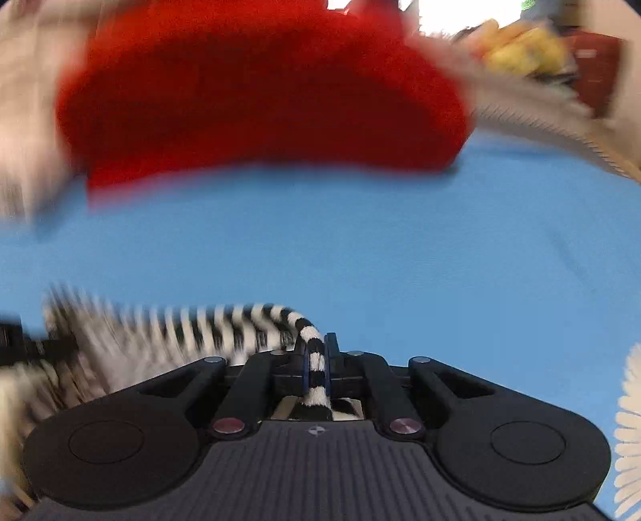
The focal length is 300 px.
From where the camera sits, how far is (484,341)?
19.7cm

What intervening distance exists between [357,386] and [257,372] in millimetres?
30

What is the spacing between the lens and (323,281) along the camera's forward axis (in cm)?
25.2

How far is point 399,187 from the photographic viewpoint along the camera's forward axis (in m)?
0.369

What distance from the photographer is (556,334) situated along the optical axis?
191 millimetres

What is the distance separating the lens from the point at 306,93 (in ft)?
0.958

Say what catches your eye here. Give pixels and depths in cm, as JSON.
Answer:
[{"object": "red garment", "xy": [261, 92], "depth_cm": 29.0}]

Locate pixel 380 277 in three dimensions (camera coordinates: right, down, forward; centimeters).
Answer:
(5.3, 0.6, 25.4)

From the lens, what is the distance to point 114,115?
0.284 m

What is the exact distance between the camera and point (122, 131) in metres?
0.307

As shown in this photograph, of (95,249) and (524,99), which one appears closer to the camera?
(95,249)

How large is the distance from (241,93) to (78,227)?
1.009 ft

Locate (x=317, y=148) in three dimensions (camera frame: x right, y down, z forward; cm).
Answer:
(-0.1, -15.3, 35.6)

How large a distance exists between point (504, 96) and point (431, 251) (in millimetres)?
778

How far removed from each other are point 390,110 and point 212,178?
25.1cm

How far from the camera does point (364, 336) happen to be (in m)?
0.211

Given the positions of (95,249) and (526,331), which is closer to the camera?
(526,331)

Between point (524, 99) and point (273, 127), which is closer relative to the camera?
point (273, 127)
